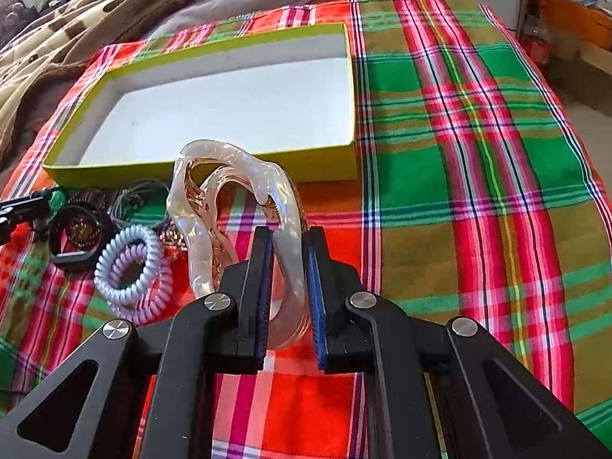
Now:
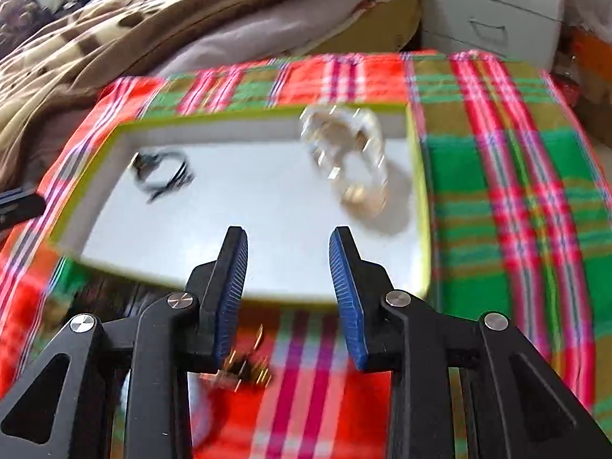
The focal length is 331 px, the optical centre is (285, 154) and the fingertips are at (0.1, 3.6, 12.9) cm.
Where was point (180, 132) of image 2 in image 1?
[160, 73]
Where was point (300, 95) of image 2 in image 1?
[261, 34]
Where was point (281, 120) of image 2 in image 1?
[242, 50]
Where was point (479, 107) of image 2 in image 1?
[416, 30]
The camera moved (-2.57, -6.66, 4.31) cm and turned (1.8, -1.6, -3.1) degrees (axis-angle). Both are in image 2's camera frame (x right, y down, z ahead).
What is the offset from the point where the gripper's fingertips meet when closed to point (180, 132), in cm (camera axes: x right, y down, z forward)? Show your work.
Same point in image 1: (160, 73)
Lens distortion: too large to triangulate
Depth ≈ 30.2 cm
Right of the camera ≈ -10.0 cm
Down from the camera ≈ -2.1 cm
From the fingertips = (right, down, depth) - fingertips = (-10.0, -2.1, 30.2) - (0.1, 3.6, 12.9) = (-10.1, -5.7, 17.3) cm
Would the fingertips close on that exact spot? no
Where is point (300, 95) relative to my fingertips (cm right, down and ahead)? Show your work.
Same point in image 1: (261, 34)
Lens distortion: too large to triangulate
Depth ≈ 31.8 cm
Right of the camera = (x - centre x) * depth / focal length = (300 - 285) * 31.8 / 331 = 1.4 cm
Down from the camera = (y - centre y) * depth / focal length = (95 - 154) * 31.8 / 331 = -5.7 cm
From the fingertips = (right, down, depth) - fingertips = (1.4, -5.7, 31.8) - (0.1, 3.6, 12.9) = (1.3, -9.3, 18.9) cm
Would the fingertips close on that exact spot? no
